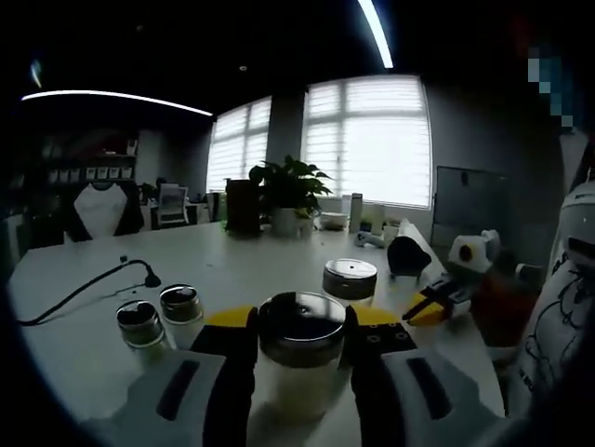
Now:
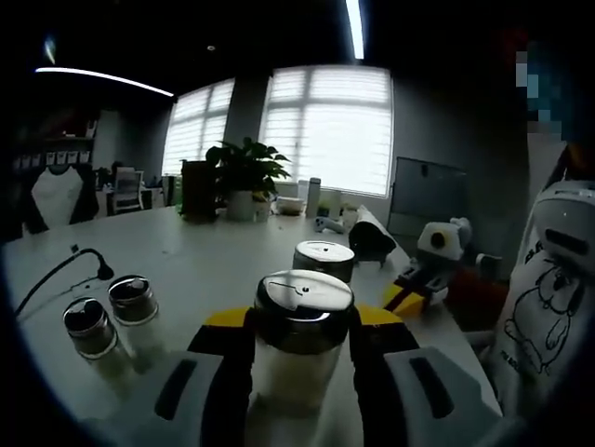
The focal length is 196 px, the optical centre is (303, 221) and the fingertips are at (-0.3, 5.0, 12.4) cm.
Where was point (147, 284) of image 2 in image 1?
[194, 292]
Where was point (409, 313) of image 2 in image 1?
[427, 322]
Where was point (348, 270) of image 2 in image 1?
[371, 286]
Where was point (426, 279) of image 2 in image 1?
[450, 291]
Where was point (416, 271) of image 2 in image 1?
[444, 282]
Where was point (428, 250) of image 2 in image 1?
[457, 263]
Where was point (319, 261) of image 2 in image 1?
[344, 277]
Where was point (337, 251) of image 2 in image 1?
[362, 269]
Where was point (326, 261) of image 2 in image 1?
[350, 277]
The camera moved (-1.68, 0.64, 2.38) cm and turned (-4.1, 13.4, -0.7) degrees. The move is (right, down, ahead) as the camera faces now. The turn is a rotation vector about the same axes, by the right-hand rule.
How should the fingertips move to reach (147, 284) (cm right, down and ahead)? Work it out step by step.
Match in image 1: (194, 292)
Lens distortion: too large to triangulate
Depth ~ 12.3 cm
Right of the camera ~ -13.6 cm
Down from the camera ~ 5.5 cm
From the fingertips = (right, down, depth) - fingertips = (-13.6, 5.5, 12.3) - (-0.3, 5.0, 12.4) = (-13.3, 0.5, -0.1) cm
Between the fingers? no
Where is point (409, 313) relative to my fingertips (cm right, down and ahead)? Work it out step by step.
Match in image 1: (427, 322)
Lens distortion: too large to triangulate
Depth ~ 18.9 cm
Right of the camera ~ 12.6 cm
Down from the camera ~ 11.0 cm
From the fingertips = (right, down, depth) - fingertips = (12.6, 11.0, 18.9) - (-0.3, 5.0, 12.4) = (12.9, 6.0, 6.5) cm
Between the fingers? no
